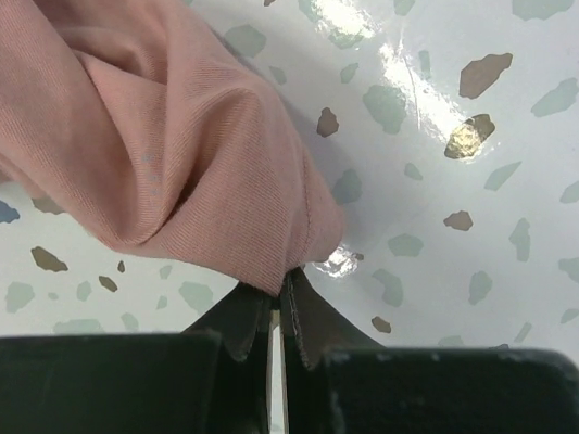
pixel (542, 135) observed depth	6.3 in
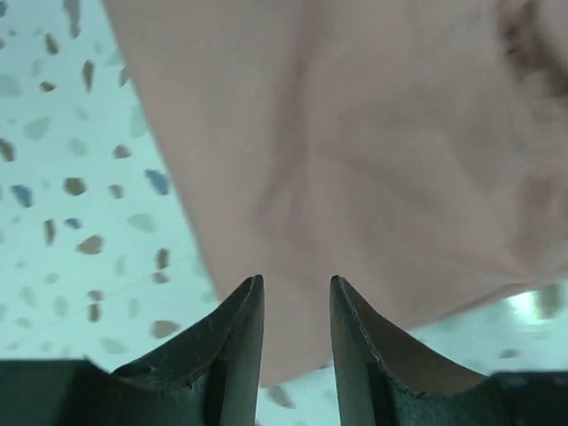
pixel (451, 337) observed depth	9.4 in
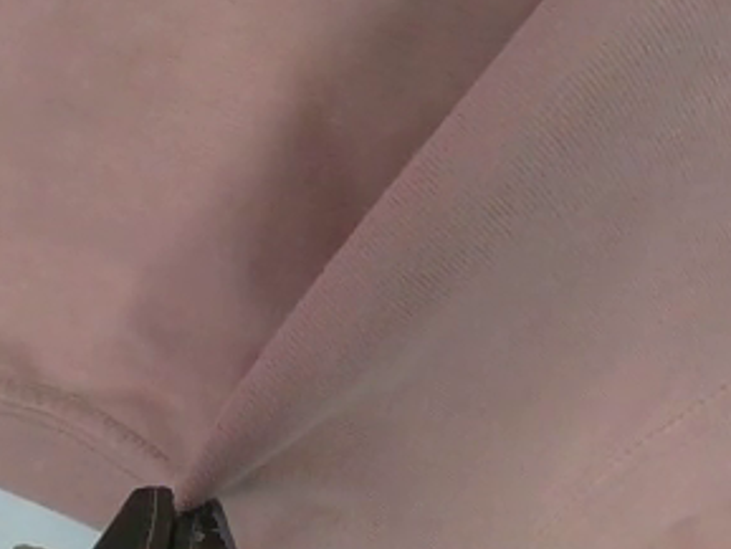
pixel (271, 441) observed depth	6.3 in
